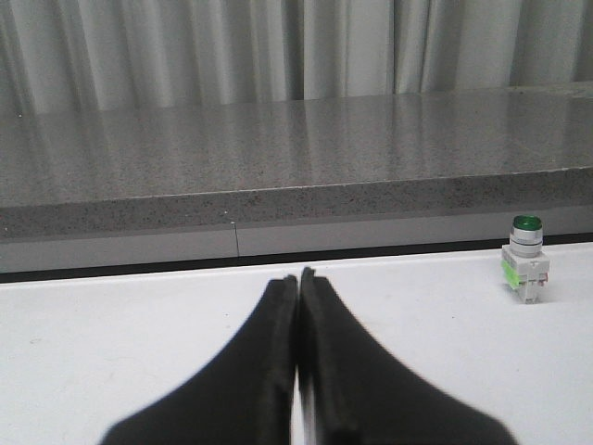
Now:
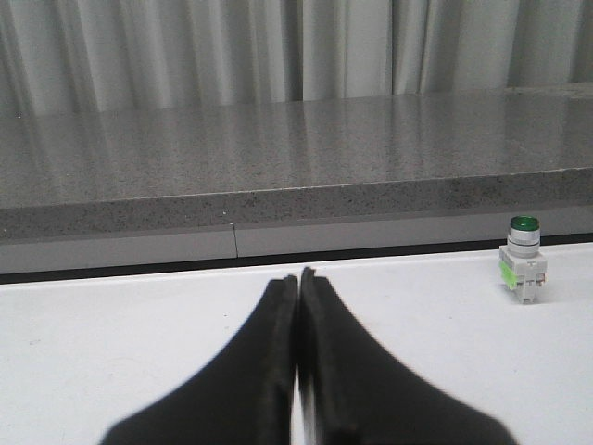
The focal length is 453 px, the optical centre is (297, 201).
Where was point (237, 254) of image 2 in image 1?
[238, 253]
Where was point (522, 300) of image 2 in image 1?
[524, 300]
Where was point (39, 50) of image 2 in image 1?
[40, 49]
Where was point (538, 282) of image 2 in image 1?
[541, 281]
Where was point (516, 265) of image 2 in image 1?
[519, 265]
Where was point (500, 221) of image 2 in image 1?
[503, 220]
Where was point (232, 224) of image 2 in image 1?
[233, 223]
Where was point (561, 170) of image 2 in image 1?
[564, 169]
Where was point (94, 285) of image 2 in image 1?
[94, 284]
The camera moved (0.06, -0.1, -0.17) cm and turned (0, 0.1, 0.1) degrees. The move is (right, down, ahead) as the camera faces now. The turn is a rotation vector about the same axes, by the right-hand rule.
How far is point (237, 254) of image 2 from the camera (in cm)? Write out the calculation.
Match in image 1: (238, 253)
Lens distortion: small
With the camera's turn undone = (238, 253) rotated by (0, -0.1, -0.1) degrees = (237, 253)
Disparity in y = 253 - 254 = -1 px, too small to triangulate
Depth: about 54.4 cm
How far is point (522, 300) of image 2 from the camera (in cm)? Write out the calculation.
Match in image 1: (524, 300)
Lens distortion: small
With the camera's turn undone = (524, 300) rotated by (0, -0.1, -0.1) degrees = (523, 300)
Disparity in x = 523 - 522 = 1 px, too small to triangulate
Depth: about 44.0 cm
